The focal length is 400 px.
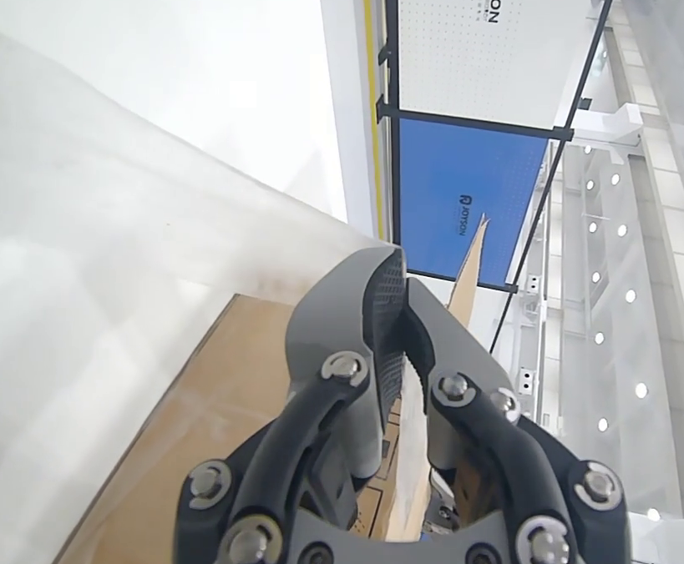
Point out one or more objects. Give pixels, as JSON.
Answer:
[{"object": "thin translucent plastic film", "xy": [23, 257]}]

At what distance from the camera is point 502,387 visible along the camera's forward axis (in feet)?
0.279

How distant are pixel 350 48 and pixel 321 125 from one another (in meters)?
1.781

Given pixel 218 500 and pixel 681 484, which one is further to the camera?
pixel 681 484

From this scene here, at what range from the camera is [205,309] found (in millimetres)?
296

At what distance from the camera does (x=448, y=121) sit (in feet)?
7.717

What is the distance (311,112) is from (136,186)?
211 mm

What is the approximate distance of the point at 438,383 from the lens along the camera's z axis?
8.7cm

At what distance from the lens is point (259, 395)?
0.868 feet

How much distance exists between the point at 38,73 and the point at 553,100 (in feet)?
8.026

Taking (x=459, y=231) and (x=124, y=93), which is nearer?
(x=124, y=93)

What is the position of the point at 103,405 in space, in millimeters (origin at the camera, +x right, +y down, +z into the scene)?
(-128, 67, 229)

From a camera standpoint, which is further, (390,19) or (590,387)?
(590,387)

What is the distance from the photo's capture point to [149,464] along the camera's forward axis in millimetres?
244

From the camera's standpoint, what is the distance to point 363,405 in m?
0.088

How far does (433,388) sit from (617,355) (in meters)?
7.316

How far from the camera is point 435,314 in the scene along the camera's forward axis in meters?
0.111

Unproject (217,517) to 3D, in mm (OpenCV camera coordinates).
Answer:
(-21, 41, 71)
